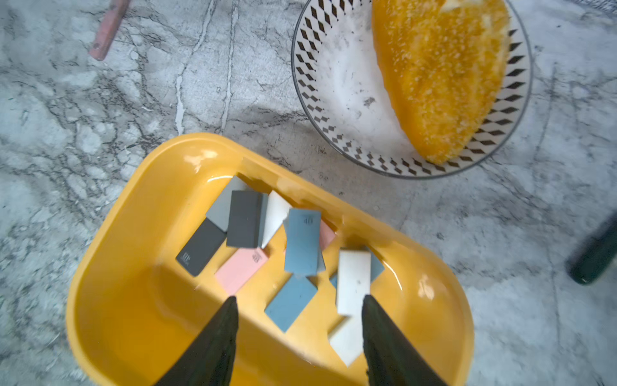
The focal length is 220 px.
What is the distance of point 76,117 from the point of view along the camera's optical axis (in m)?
0.237

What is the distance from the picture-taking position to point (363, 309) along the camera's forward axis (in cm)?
9.4

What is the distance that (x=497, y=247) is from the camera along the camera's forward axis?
201 mm

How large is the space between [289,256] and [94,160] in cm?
23.2

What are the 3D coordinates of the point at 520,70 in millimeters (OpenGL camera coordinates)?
(190, 94, -187)

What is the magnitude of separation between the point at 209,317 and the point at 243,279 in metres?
0.047

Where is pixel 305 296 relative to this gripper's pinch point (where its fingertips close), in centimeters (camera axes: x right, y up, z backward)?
(0.3, -3.7, -9.2)

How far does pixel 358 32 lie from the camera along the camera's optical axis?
22.9 centimetres

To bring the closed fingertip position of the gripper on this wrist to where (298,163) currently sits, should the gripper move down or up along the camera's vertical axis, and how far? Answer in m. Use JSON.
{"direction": "up", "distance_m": 0.073}

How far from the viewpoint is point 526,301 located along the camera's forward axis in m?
0.193

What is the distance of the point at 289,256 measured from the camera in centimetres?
16.4

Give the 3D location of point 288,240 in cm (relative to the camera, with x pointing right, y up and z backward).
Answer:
(-1.0, -3.8, -16.6)

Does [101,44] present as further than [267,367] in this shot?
Yes

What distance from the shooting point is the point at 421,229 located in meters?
0.206

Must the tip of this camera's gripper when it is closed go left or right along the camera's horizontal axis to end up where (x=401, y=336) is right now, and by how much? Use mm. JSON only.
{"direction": "right", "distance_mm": 32}

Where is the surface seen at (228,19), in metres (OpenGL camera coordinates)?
(-0.085, 0.183, -0.252)

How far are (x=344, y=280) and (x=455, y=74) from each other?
0.529ft

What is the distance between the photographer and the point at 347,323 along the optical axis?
183 mm

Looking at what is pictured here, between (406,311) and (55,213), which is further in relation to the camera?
(55,213)

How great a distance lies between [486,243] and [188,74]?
13.56 inches

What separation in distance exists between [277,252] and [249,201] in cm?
5.5

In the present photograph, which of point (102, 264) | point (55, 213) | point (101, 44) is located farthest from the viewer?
point (101, 44)

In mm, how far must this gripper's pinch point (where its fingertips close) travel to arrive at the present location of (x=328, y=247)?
109

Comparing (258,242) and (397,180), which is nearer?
(258,242)

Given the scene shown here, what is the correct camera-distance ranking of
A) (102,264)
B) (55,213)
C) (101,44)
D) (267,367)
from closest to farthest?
(102,264) < (267,367) < (55,213) < (101,44)

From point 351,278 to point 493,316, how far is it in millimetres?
139

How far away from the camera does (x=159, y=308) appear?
19.5cm
